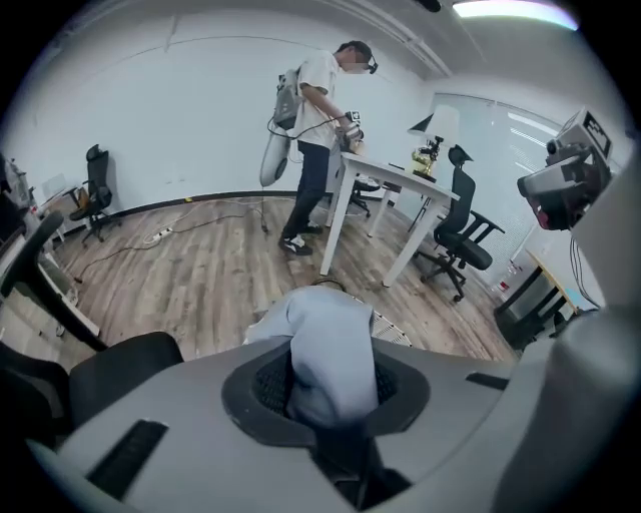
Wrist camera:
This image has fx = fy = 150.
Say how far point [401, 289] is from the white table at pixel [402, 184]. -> 80.7 centimetres
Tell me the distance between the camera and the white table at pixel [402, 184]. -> 62.6 centimetres
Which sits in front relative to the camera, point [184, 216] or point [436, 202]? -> point [436, 202]
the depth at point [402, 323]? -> 87.1 centimetres
